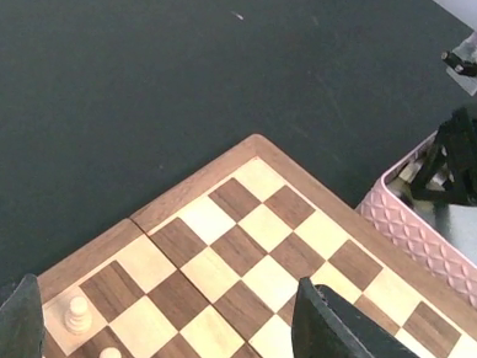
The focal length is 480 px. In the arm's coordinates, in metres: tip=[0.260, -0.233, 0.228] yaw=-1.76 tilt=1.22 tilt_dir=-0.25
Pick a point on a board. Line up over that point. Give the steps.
Board: pixel (262, 265)
Where the gripper would land: below the image
Error right in the image ≈ 0.094 m
Error up in the image ≈ 0.127 m
Image right, in the arm's axes = (cos(yaw), sin(yaw)) = (cos(-1.76), sin(-1.76)) = (-0.188, -0.982)
Image up, in the arm's axes = (-sin(yaw), cos(yaw)) = (0.982, -0.188)
Move = error right × image right + error up × image up = 0.094 × (-0.188, -0.982) + 0.127 × (0.982, -0.188) = (0.107, -0.116) m
New position = tip + move = (0.260, -0.233) + (0.107, -0.116) = (0.367, -0.349) m
Distance to move = √(0.107² + (-0.116)²) = 0.158 m
Lined up before the move (within 0.02 m)? 0.158 ≥ 0.02, so no
